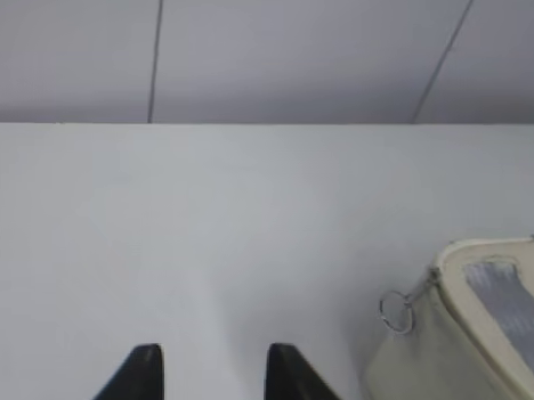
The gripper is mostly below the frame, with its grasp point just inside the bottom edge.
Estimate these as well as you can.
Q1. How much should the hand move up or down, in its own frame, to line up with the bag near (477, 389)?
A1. Down 117 millimetres

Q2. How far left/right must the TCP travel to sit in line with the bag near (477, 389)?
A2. Right 149 millimetres

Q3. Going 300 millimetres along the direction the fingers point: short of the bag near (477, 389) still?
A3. No

